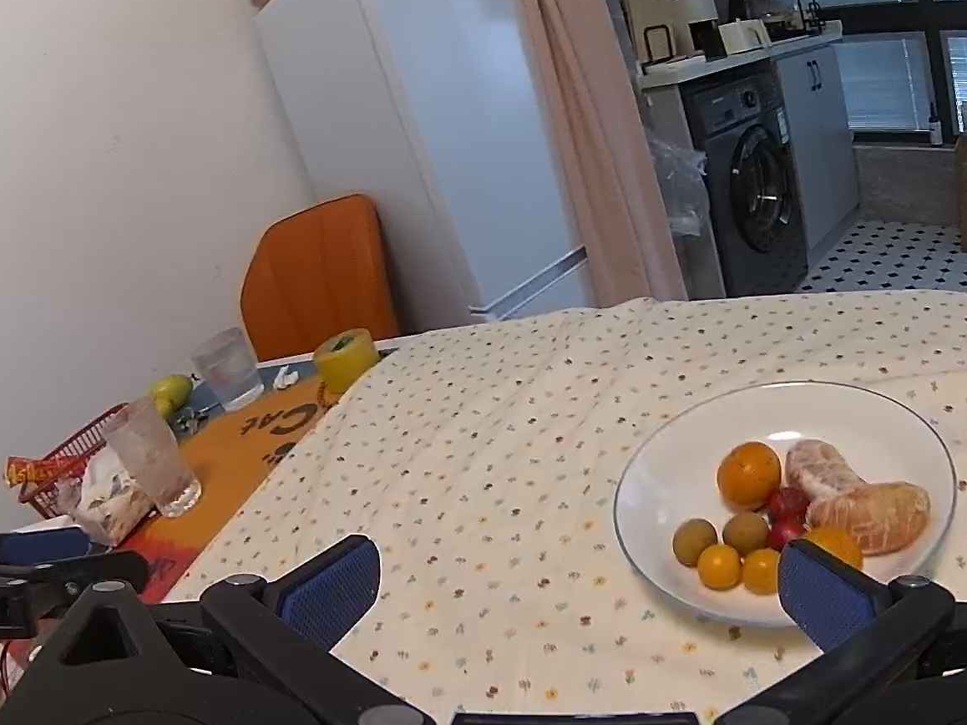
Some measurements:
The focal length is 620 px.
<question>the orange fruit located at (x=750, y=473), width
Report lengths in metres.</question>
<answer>0.042 metres</answer>
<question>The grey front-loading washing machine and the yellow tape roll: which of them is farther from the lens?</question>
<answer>The grey front-loading washing machine</answer>
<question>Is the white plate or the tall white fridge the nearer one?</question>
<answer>The white plate</answer>
